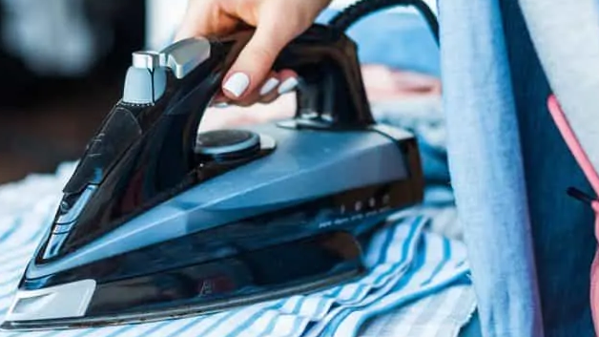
Q1. Which is more close to camera, point <568, 5> or the iron control button at <227, 143>?
A1. I'd say point <568, 5>.

Q2. Find the depth of the steam iron at <216, 194>.
A2. 37.0 inches from the camera.

Q3. What's the distance to point <215, 326> from the camera position?
A3. Maybe 35.2 inches.

Q4. the depth at point <187, 302>?
A4. The camera is 35.8 inches from point <187, 302>.

Q5. Compute the depth of point <134, 293> in camera coordinates.
A5. I'd estimate 35.3 inches.

